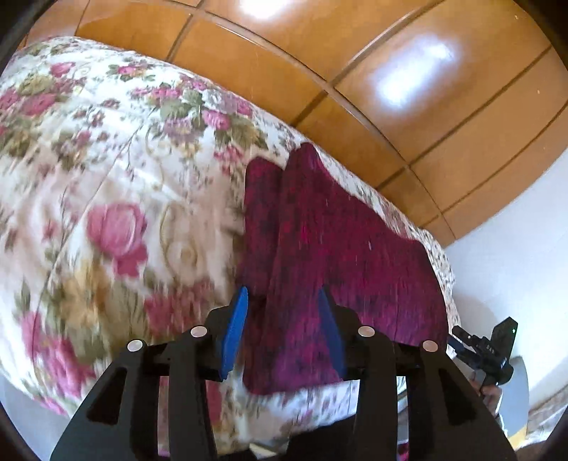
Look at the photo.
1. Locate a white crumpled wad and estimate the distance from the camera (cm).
not found
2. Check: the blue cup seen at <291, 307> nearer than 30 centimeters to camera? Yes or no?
not found
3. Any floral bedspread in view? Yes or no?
yes
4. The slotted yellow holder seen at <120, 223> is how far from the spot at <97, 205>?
slotted yellow holder not found
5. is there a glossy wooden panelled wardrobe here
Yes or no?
yes
